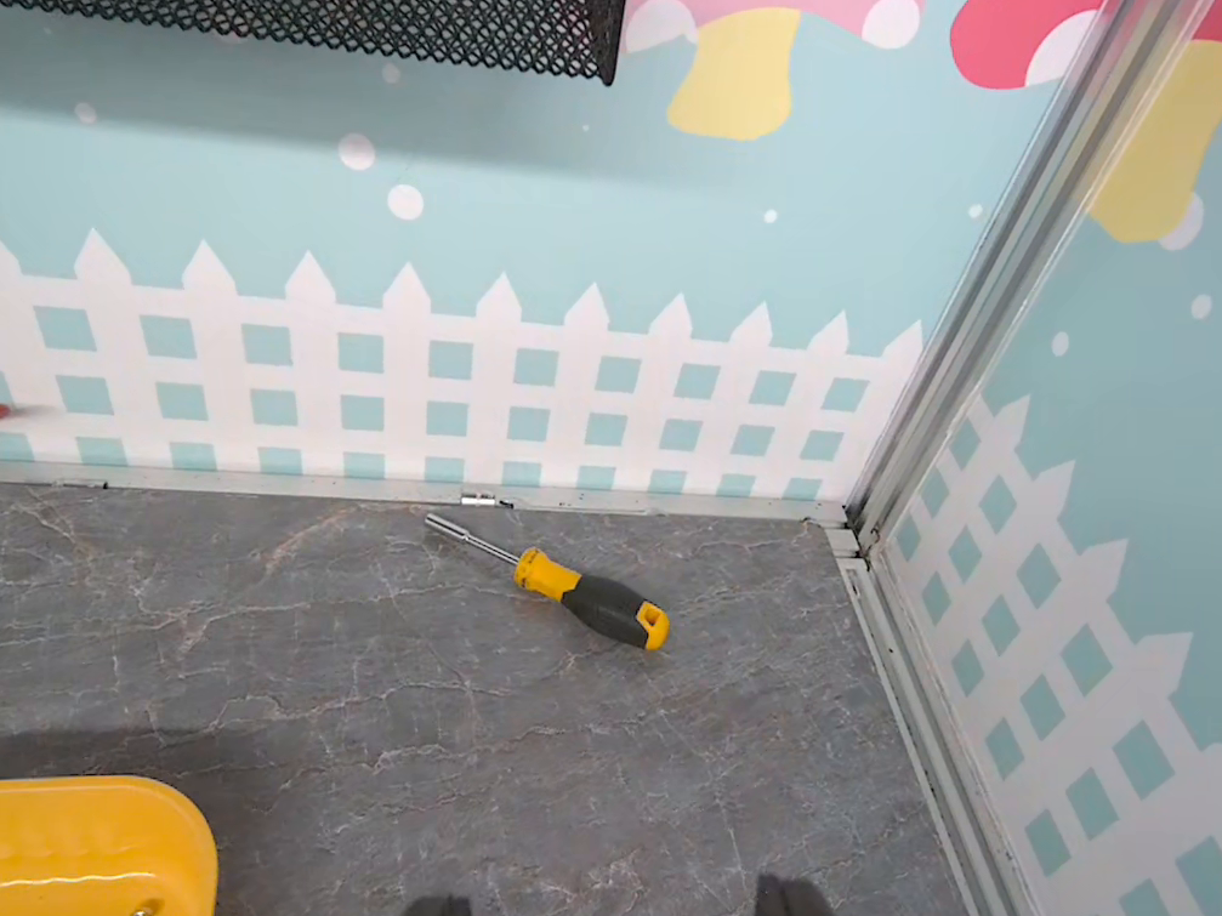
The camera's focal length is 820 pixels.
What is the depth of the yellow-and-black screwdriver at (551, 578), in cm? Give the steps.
True size: about 19.4 cm
Edge pixels: (426, 516), (668, 637)
Size in pixels = sqrt((668 - 426)^2 + (637 - 516)^2) = 271 px
Distance = focal length * true size / size in pixels = 820 * 19.4 / 271 = 58.7 cm
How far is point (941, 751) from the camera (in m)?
0.594
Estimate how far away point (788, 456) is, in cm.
69.1
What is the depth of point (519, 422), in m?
0.635
